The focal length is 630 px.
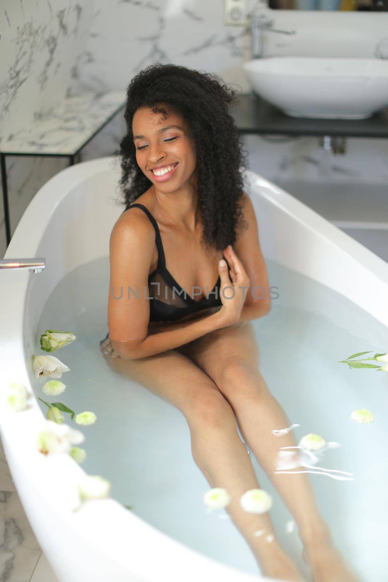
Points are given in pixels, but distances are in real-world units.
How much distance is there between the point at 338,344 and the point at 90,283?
78 cm

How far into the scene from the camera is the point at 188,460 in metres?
1.23

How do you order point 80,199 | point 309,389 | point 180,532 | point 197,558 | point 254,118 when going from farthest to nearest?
point 254,118 > point 80,199 > point 309,389 > point 180,532 > point 197,558

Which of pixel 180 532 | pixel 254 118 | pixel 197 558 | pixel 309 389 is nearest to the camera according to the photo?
pixel 197 558

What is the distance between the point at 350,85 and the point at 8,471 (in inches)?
71.9

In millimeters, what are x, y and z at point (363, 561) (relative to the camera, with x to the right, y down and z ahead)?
(282, 449, 1046)

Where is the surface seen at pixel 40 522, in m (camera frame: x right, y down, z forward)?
(-0.24, 0.36, 0.97)

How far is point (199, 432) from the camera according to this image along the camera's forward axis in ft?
4.09

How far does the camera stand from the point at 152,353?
58.3 inches

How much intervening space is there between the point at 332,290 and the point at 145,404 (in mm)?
720

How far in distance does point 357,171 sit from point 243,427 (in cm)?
220

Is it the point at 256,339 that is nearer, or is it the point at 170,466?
the point at 170,466

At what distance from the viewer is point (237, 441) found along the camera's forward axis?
1224 millimetres

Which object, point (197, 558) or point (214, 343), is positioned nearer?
point (197, 558)

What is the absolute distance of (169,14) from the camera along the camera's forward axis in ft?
9.65

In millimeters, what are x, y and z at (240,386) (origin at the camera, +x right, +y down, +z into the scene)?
(100, 207, 1367)

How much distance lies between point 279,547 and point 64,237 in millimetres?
1220

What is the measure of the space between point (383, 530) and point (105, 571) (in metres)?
0.53

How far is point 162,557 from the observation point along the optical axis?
0.82 meters

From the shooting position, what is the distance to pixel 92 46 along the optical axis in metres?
3.05

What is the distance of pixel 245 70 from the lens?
2.59m

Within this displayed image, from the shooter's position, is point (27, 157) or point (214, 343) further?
point (27, 157)

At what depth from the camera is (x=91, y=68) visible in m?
3.11
